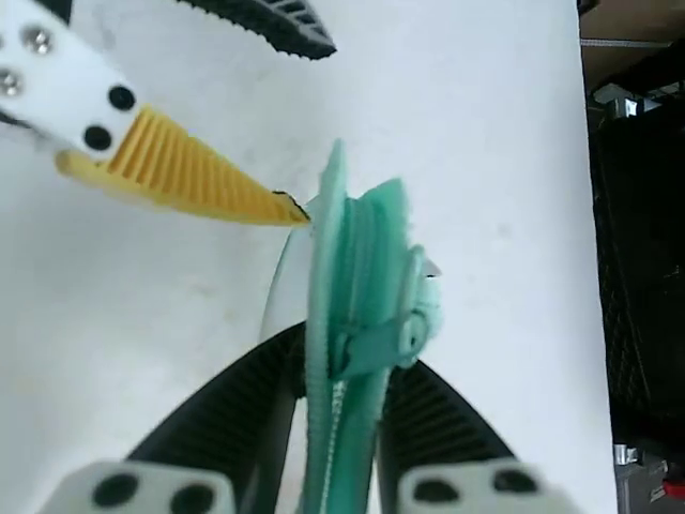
For this image, is the camera closer to the point at [653, 299] or not, when compared with the point at [558, 298]?
[1] Yes
[2] No
2
Please report the distance between the lens and the point at [454, 38].
[1] 0.414 m
[2] 0.709 m
1
What's the camera's distance to the point at [150, 488]?
[1] 0.121 m
[2] 0.205 m
[3] 0.072 m
[4] 0.345 m
3
For this image, determine the depth of the point at [615, 48].
[1] 0.623 m
[2] 1.220 m
2
Where along the depth axis is the point at [416, 72], counting from the camera?
[1] 0.232 m
[2] 0.395 m
2
Quick one: depth of the point at [111, 245]?
[1] 0.286 m
[2] 0.460 m
1
